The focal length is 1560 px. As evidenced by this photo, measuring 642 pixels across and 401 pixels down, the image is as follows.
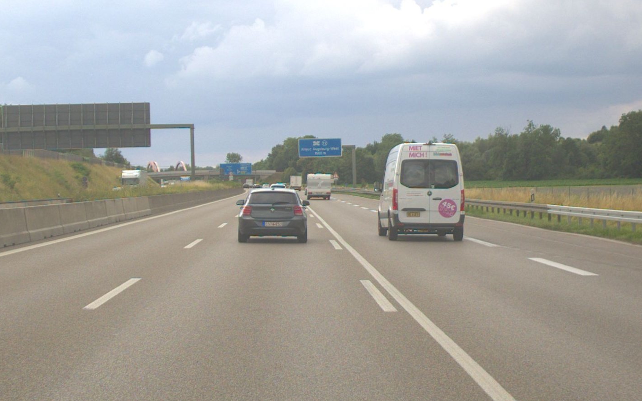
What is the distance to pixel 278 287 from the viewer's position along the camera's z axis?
2376 cm

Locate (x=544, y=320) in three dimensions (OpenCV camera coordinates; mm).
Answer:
(2652, 1422, 18521)

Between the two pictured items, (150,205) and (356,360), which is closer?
(356,360)

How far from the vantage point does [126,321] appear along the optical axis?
1747cm

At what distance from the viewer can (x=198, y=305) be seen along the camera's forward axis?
20.0 meters

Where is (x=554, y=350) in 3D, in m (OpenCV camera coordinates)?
(2.26, 1.45, 15.11)

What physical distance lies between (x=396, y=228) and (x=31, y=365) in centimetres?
3165

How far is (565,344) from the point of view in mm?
15705

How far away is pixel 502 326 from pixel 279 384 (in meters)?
6.09

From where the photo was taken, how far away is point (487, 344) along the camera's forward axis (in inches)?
612

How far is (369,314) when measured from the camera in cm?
1894

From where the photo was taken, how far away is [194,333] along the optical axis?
16275 mm

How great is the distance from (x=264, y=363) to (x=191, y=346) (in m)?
1.49

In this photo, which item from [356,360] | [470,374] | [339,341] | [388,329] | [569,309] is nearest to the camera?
[470,374]

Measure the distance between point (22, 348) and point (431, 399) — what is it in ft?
16.0

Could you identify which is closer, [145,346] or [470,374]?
[470,374]

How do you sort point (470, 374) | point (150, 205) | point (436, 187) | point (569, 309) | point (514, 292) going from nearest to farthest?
point (470, 374), point (569, 309), point (514, 292), point (436, 187), point (150, 205)

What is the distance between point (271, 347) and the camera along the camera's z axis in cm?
1504

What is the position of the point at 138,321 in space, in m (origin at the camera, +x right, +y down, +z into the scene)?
(-2.06, 1.36, 17.57)

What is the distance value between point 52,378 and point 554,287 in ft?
44.0

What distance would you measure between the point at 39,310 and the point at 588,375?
8.29 meters

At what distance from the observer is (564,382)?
1259 centimetres

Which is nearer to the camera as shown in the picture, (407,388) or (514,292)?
(407,388)
